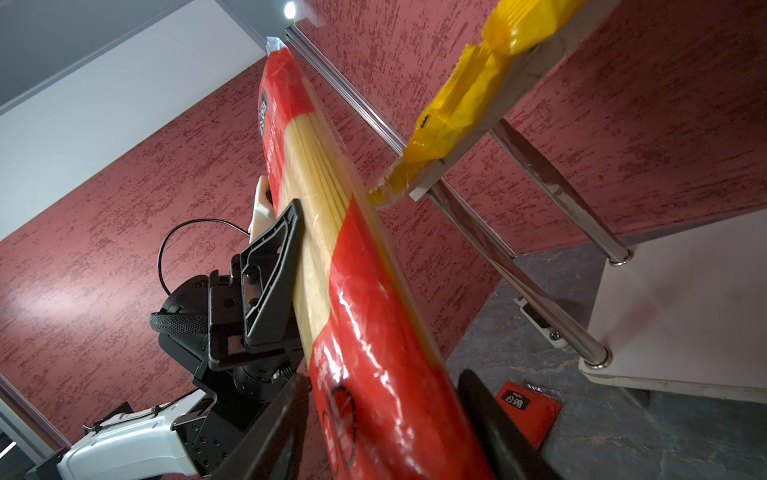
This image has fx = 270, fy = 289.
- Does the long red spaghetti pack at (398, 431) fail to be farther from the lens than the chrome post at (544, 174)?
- Yes.
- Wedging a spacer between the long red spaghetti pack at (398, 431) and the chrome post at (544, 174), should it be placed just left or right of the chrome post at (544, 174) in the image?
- Left.
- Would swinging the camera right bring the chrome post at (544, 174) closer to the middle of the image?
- Yes.
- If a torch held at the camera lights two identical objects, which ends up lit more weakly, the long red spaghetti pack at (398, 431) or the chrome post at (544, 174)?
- The chrome post.
